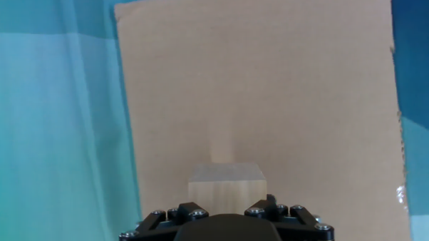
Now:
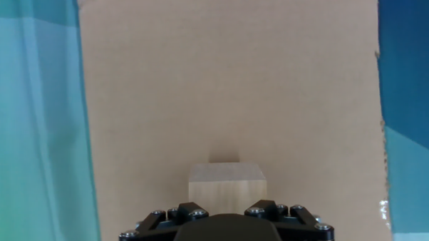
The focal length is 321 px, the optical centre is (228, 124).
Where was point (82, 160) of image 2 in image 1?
[126, 158]
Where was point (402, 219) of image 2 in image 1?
[420, 202]
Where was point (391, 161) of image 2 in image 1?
[408, 149]
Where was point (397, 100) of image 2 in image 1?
[412, 93]
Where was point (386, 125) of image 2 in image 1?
[403, 115]
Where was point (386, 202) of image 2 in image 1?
[403, 187]
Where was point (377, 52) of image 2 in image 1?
[392, 47]
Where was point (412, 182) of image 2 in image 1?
[428, 167]
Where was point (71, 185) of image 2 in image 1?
[117, 180]
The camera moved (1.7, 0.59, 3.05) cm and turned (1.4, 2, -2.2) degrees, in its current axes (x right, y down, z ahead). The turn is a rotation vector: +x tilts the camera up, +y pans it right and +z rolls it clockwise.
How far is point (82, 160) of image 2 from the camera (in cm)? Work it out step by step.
Match in image 1: (126, 158)
Lens distortion: small
With the camera's turn undone = (126, 158) rotated by (-1.4, -2, 2.2) degrees = (112, 162)
Shift in x = 112 - 82 = 30 px
Pixels from centre = 112 - 228 = -116 px
Depth = (focal length * move right - pixels from centre * move ahead) / shift = (321 * 1.7 - (-116) * 3.05) / 30 = (545.7 - (-353.8)) / 30 = 899.5 / 30 = 30.0 cm
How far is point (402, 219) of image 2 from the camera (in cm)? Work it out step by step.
Match in image 1: (420, 202)
Lens distortion: small
With the camera's turn undone = (420, 202) rotated by (-1.4, -2, 2.2) degrees = (403, 216)
Shift in y = 216 - 219 = -3 px, too small to triangulate
Estimated depth ≈ 32.9 cm
